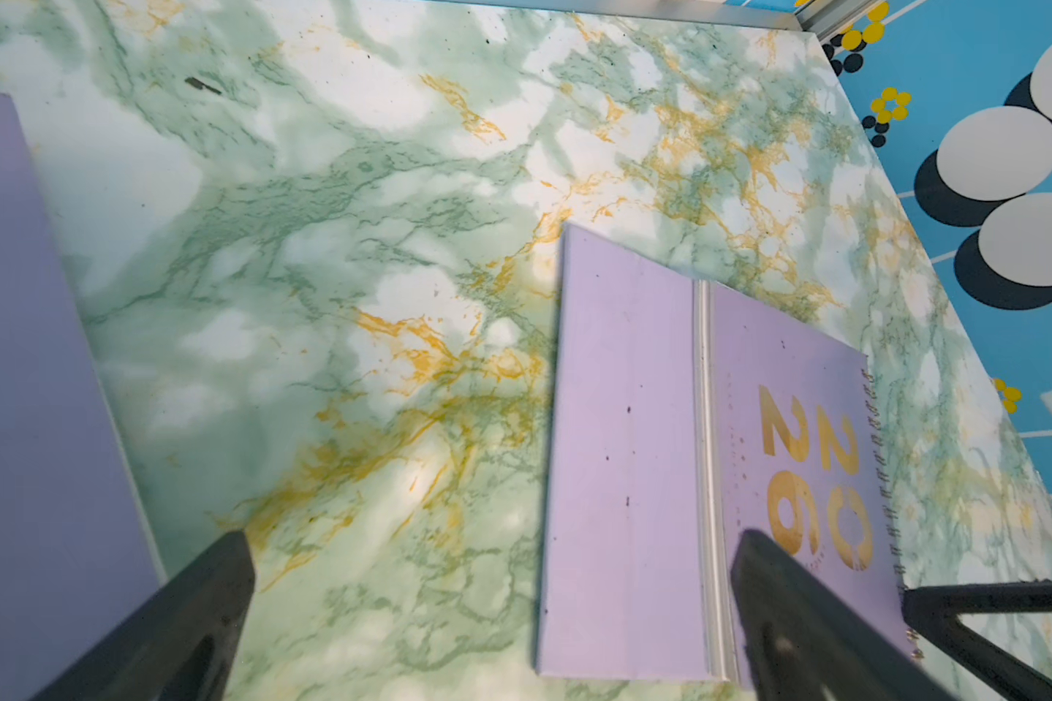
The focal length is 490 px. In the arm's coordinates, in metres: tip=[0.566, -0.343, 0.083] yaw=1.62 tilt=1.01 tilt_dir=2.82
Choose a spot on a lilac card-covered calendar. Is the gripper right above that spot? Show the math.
Lilac card-covered calendar: pixel (716, 428)
Where the gripper would land: (381, 546)
Offset right in the image ≈ 0.156 m
Offset up in the image ≈ 0.043 m
Image right, in the arm's axes = (cos(yaw), sin(yaw)) = (cos(1.62), sin(1.62)) = (-0.049, 0.999)
Image up, in the arm's axes = (-sin(yaw), cos(yaw)) = (-0.999, -0.049)
Move = offset right · image right + offset up · image up = 0.156 · (-0.049, 0.999) + 0.043 · (-0.999, -0.049) = (-0.051, 0.154) m
Goal = tip + move = (0.566, -0.343) + (-0.051, 0.154) = (0.515, -0.189) m
Length of the move = √((-0.051)² + 0.154²) = 0.162 m
Lined up (within 0.02 m)? 0.162 ≥ 0.02, so no
